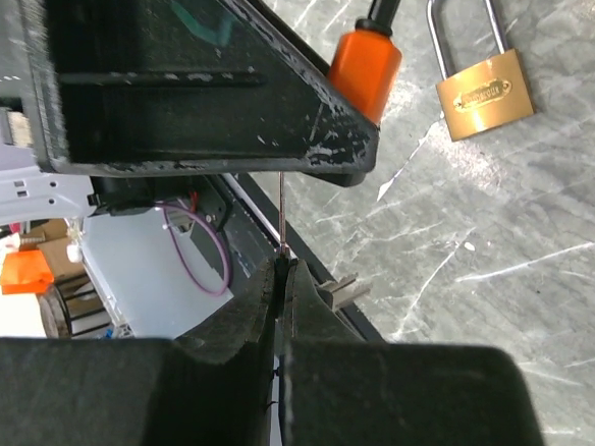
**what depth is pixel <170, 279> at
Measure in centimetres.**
~68.0 centimetres

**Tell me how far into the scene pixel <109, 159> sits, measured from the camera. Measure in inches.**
~4.1 inches

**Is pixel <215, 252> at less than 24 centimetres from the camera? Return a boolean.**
false

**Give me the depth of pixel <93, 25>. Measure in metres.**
~0.100 metres

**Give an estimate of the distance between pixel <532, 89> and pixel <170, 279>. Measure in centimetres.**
~58.8 centimetres

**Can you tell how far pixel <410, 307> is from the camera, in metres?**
~0.367 metres

